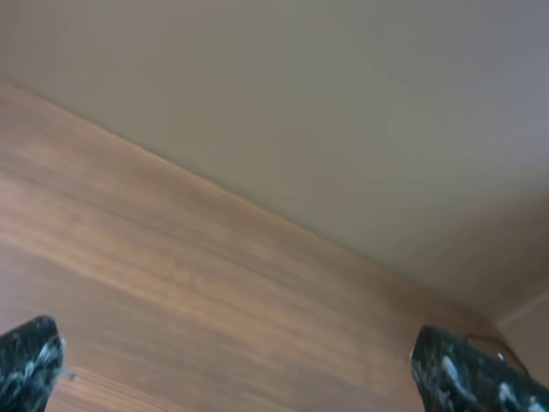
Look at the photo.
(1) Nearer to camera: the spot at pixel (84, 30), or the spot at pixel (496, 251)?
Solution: the spot at pixel (84, 30)
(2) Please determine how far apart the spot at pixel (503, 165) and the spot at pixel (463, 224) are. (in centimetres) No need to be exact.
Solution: about 17 cm
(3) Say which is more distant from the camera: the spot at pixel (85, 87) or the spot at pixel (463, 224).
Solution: the spot at pixel (463, 224)
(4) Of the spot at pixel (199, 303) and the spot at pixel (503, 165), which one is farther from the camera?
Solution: the spot at pixel (503, 165)
